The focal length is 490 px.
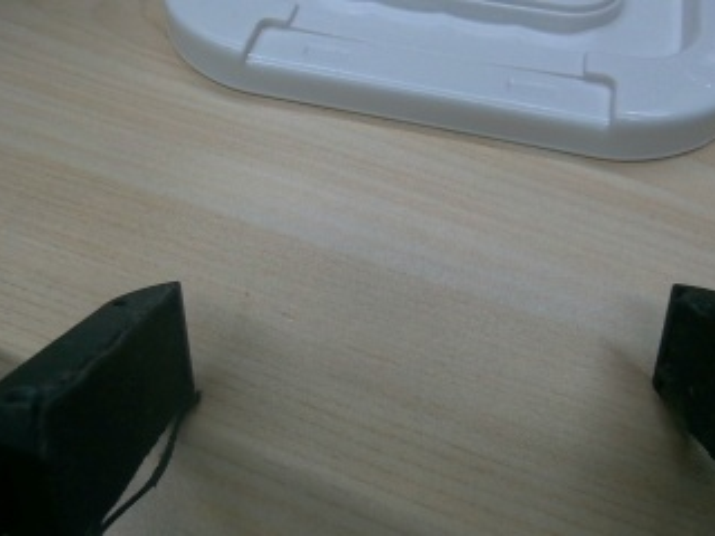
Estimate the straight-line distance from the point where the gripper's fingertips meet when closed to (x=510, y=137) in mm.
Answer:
49

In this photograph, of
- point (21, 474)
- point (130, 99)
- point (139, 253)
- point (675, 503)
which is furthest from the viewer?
point (130, 99)

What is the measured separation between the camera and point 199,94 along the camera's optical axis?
136mm

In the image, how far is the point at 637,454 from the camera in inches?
3.51

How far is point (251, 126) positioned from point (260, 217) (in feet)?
0.10

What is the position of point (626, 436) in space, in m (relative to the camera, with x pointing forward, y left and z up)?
(0.091, -0.052, -0.032)

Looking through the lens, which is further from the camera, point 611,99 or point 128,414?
point 611,99

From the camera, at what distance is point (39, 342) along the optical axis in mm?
105

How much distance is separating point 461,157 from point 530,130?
18 millimetres

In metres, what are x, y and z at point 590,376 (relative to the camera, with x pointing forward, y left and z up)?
(0.096, -0.047, -0.022)

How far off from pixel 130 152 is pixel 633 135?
0.13m

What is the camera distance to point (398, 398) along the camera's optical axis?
9.6 cm

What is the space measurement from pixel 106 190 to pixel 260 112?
0.143ft

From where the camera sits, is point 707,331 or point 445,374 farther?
point 445,374

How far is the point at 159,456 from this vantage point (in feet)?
0.30

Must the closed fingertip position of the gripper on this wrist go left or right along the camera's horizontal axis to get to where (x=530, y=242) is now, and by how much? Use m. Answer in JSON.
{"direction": "right", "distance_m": 0.026}

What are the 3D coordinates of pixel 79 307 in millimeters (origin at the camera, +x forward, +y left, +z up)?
(108, 61, -9)

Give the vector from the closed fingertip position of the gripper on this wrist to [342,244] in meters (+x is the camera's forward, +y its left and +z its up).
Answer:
(0.001, 0.017, 0.012)

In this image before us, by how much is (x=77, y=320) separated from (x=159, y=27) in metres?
0.10

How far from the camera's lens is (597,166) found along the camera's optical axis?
12.0 cm

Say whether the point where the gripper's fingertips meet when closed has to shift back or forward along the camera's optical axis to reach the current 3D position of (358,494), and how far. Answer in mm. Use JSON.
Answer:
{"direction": "back", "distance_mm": 23}

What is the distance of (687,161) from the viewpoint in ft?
0.39

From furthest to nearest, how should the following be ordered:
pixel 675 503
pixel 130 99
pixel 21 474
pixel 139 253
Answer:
pixel 130 99 → pixel 139 253 → pixel 675 503 → pixel 21 474

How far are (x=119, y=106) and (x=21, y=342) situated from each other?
0.222 feet

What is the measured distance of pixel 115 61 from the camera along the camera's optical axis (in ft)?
0.47

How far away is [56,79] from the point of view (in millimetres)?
141

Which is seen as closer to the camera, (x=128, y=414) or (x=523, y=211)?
(x=128, y=414)
